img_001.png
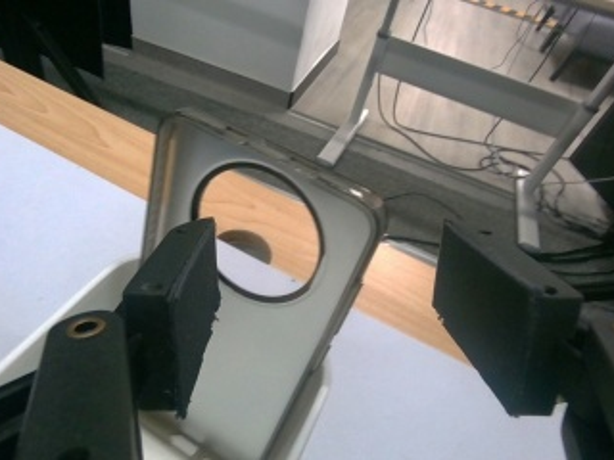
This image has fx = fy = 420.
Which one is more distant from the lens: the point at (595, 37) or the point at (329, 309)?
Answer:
point at (595, 37)
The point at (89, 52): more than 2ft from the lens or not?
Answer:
yes
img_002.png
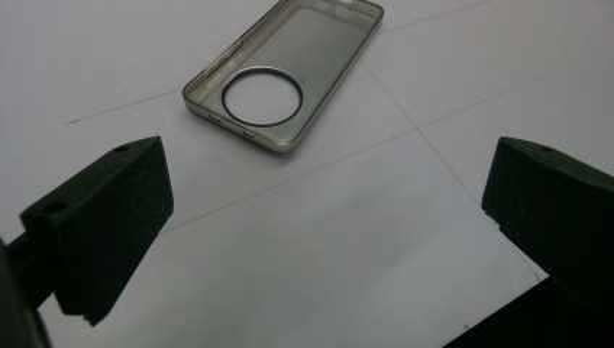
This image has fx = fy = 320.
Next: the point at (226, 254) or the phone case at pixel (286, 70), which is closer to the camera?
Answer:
point at (226, 254)
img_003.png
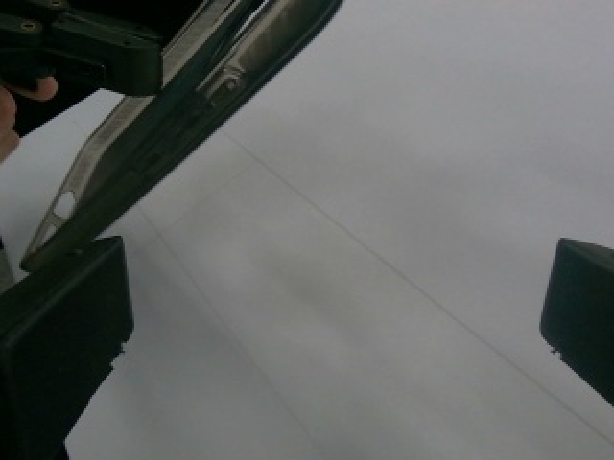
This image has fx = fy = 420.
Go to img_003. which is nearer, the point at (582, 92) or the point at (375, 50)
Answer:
point at (582, 92)
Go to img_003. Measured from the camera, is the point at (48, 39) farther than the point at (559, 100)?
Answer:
no
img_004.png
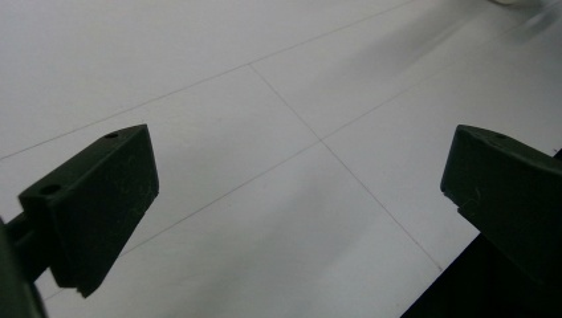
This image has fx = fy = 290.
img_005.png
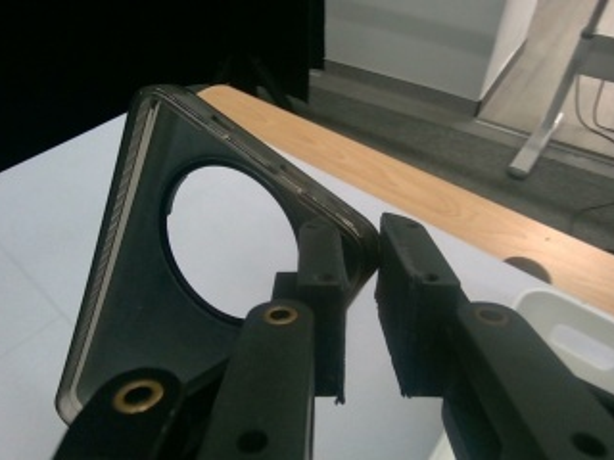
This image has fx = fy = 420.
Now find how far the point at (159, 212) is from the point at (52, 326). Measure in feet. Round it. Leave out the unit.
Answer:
1
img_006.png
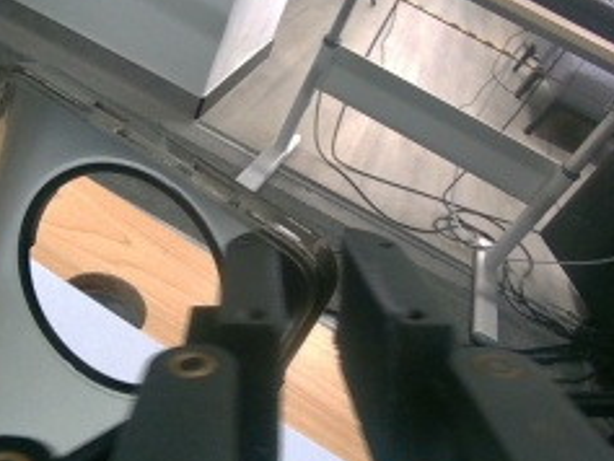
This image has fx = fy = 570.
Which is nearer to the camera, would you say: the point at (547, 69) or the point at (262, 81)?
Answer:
point at (262, 81)
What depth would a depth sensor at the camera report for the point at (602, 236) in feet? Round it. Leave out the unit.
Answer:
5
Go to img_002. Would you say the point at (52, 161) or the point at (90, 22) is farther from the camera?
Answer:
point at (90, 22)
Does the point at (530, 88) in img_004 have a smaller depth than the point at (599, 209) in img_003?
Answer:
no
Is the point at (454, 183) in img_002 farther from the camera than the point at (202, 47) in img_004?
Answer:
no
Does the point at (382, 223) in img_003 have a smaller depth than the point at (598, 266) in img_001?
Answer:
yes
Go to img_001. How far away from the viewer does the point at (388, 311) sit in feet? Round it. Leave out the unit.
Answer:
1
